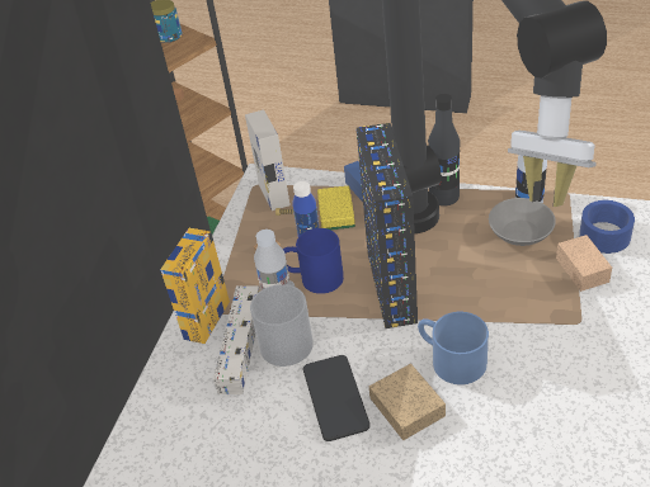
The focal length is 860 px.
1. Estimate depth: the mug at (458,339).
Somewhere near 141 centimetres.
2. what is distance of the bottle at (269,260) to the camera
About 144 centimetres.
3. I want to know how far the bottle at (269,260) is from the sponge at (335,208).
Roughly 27 centimetres.
